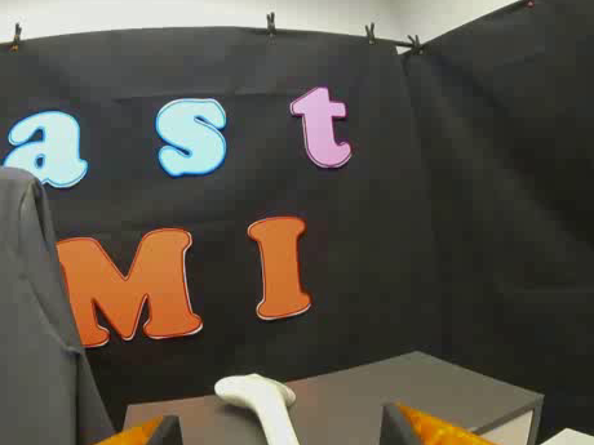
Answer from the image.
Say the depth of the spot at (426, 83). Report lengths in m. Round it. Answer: Roughly 1.48 metres
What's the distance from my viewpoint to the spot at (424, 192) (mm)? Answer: Roughly 1487 millimetres
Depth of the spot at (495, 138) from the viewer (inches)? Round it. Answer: Roughly 49 inches
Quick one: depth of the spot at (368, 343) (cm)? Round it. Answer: Roughly 133 centimetres
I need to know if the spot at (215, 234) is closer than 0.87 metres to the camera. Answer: No
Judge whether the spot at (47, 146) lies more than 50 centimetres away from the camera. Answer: Yes
